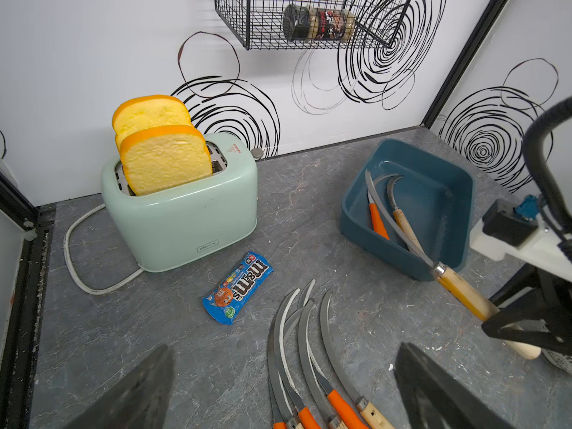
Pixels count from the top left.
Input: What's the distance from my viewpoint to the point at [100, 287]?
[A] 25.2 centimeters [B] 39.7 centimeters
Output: B
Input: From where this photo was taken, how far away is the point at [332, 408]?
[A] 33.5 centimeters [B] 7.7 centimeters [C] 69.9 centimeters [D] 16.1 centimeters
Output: A
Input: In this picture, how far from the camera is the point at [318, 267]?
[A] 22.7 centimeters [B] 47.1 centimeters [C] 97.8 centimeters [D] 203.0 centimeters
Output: B
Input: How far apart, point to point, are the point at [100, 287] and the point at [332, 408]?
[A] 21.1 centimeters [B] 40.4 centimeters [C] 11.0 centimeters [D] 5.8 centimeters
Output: B
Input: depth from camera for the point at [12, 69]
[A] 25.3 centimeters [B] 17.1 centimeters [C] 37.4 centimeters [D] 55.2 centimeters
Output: C
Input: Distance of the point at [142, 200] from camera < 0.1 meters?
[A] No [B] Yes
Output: A
